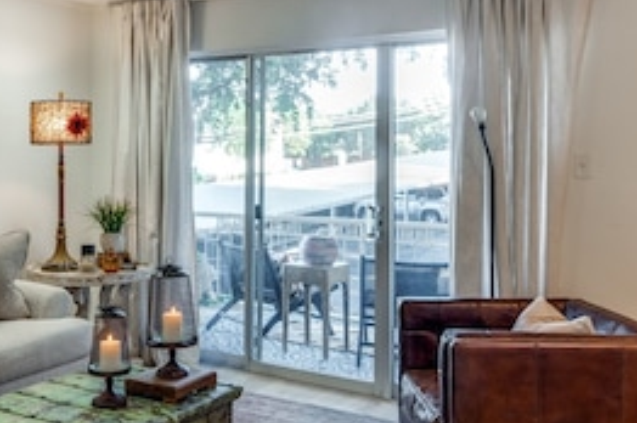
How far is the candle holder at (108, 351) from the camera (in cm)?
280.9
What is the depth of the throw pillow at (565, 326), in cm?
285.2
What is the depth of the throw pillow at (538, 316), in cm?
315.7
